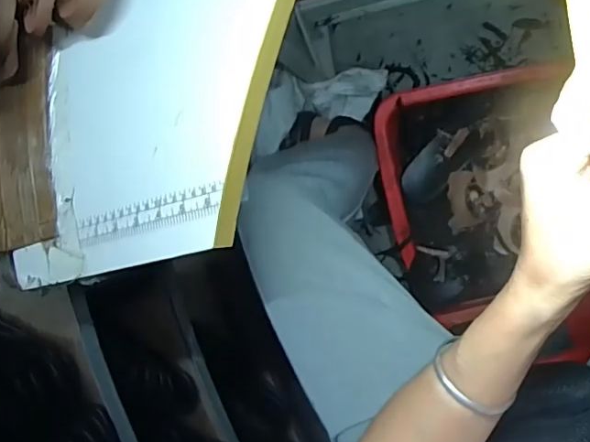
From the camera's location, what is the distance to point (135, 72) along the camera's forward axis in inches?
19.33

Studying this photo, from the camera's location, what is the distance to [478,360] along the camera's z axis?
318 millimetres

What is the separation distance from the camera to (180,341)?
0.848 meters

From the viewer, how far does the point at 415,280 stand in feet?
3.313

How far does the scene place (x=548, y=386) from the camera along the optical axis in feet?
1.416

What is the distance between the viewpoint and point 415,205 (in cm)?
94.2

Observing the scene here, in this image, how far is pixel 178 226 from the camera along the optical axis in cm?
47.3
